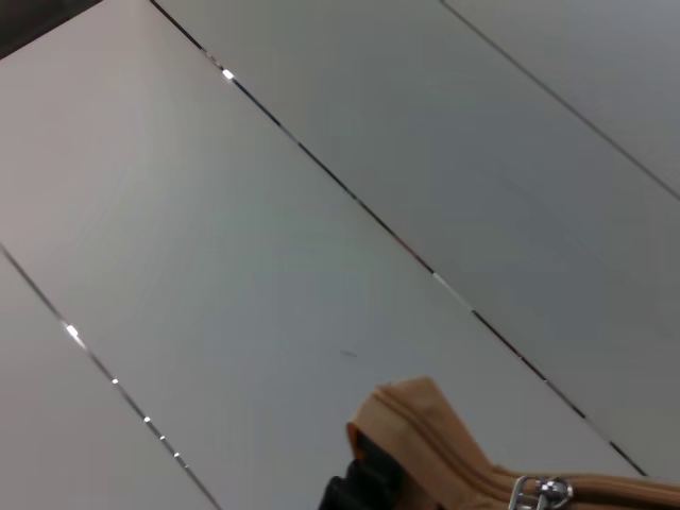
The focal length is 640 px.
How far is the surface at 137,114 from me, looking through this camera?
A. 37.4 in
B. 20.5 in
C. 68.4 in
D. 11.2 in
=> A. 37.4 in
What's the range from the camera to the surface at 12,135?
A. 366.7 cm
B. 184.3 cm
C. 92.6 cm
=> C. 92.6 cm
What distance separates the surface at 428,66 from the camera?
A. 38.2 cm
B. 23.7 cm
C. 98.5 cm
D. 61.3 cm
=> D. 61.3 cm
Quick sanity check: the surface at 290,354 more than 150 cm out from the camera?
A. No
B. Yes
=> A. No
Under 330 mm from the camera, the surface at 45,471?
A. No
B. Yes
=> A. No
